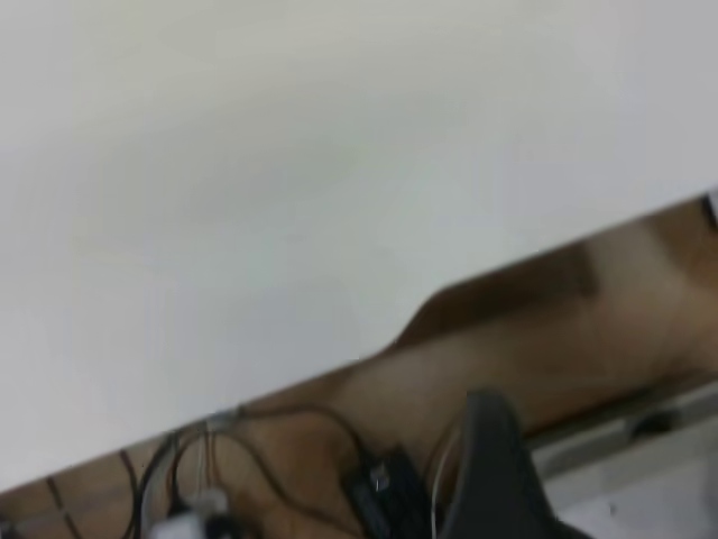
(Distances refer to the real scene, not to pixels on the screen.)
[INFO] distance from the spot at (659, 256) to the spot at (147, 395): 1167 mm
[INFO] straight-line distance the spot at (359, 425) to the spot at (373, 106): 914 mm
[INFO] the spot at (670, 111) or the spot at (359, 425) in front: The spot at (670, 111)
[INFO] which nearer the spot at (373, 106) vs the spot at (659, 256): The spot at (373, 106)
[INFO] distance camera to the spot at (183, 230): 427 mm
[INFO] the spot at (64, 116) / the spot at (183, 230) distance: 104 mm
